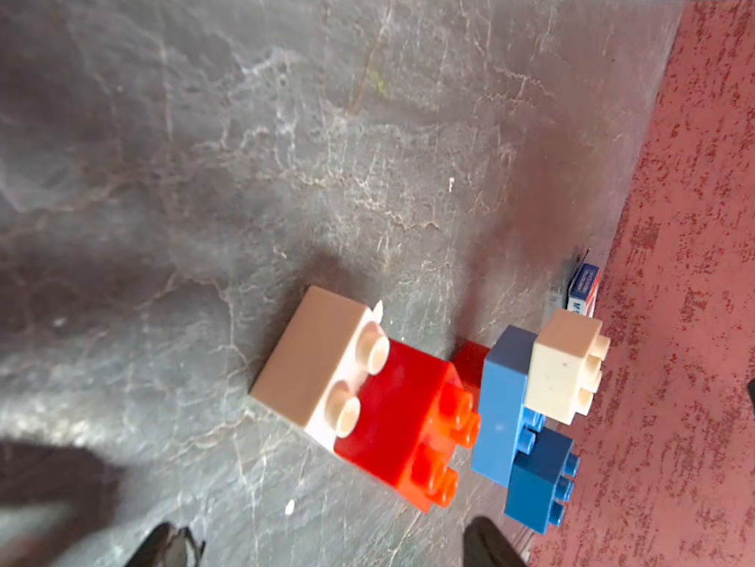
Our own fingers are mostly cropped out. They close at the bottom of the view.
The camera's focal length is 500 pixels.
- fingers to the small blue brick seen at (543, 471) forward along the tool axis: 10cm
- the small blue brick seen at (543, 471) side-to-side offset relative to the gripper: Right 10cm
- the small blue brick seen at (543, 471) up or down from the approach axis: Down
